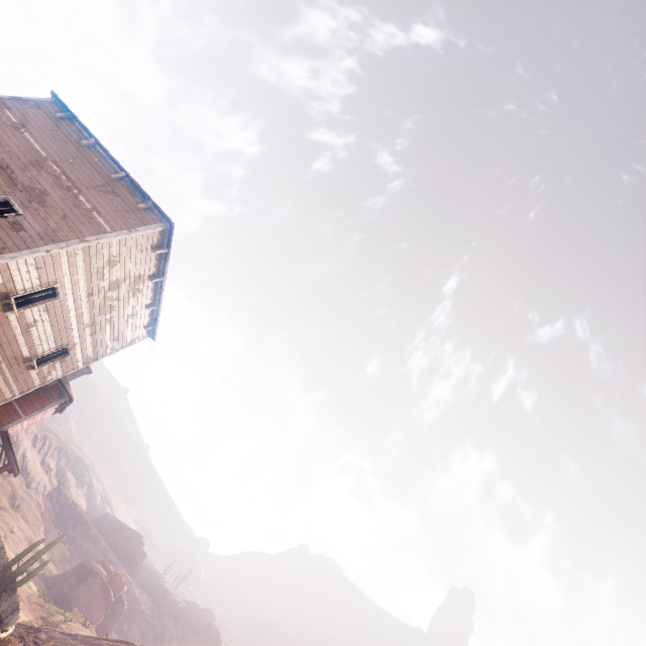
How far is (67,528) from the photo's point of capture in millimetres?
54812

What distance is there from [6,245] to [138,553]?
74148mm

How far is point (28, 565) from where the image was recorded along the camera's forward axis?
52.5 ft

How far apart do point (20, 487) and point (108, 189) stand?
59248 millimetres

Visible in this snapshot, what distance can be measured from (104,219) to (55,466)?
240 ft

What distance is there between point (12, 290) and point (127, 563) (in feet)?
239

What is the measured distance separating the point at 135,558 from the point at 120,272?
235 ft

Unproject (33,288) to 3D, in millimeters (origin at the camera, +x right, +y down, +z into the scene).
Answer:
(-9415, -1134, 10516)

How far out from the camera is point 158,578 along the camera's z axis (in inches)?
2554

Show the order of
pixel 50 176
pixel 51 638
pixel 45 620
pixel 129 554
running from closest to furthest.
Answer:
pixel 50 176 → pixel 51 638 → pixel 45 620 → pixel 129 554

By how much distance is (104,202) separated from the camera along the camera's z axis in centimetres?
1192

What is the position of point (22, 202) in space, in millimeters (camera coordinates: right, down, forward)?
(-9675, -3886, 10406)

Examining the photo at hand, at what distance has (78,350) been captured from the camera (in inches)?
573

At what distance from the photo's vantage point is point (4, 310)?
10375 mm

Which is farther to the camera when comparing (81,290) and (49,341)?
(49,341)

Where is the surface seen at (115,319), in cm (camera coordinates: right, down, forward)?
(-948, -16, 1476)

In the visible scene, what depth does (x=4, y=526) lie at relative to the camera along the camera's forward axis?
34125 mm

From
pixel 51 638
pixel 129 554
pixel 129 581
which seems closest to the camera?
pixel 51 638

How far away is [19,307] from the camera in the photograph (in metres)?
10.8

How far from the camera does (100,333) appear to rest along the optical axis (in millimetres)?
14781

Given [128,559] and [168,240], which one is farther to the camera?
[128,559]

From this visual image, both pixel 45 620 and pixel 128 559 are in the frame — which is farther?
pixel 128 559

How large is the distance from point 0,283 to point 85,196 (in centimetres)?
411
